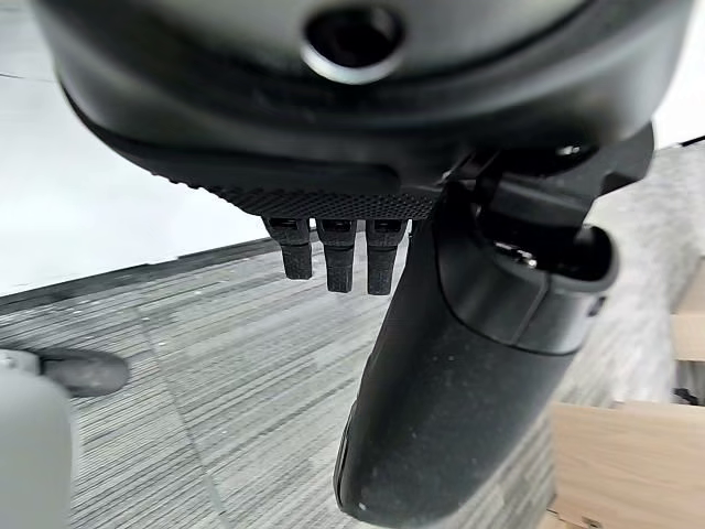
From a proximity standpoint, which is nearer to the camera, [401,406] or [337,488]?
[401,406]

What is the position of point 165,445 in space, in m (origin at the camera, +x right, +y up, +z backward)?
(-0.329, -0.272, -0.546)

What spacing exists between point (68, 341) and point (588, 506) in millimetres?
1482

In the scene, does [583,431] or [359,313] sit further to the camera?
[583,431]

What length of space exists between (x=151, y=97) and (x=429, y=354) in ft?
0.213

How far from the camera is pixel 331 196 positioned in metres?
0.078

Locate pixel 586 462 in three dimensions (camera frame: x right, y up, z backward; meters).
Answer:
(0.727, -0.612, -1.118)

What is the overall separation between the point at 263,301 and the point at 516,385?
64.2 centimetres

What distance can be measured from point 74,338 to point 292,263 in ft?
1.711

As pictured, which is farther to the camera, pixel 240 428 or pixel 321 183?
pixel 240 428

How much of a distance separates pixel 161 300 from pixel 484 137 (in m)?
0.622

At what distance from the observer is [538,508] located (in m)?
1.226

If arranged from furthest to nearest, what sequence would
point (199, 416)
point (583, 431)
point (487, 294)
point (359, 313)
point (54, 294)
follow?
point (583, 431)
point (359, 313)
point (199, 416)
point (54, 294)
point (487, 294)

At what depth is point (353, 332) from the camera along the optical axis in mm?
789

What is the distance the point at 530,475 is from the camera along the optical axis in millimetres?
1219

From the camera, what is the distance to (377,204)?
7.7 cm

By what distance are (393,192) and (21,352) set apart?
61.0 cm

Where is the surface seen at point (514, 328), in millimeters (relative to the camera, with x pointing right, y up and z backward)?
(27, -9, -62)

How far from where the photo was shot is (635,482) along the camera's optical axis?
101.9 centimetres

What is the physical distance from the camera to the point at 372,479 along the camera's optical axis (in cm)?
8.9

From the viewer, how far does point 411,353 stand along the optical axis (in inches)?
2.89

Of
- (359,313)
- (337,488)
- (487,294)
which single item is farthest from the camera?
(359,313)

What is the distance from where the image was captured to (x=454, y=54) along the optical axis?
4.5 centimetres
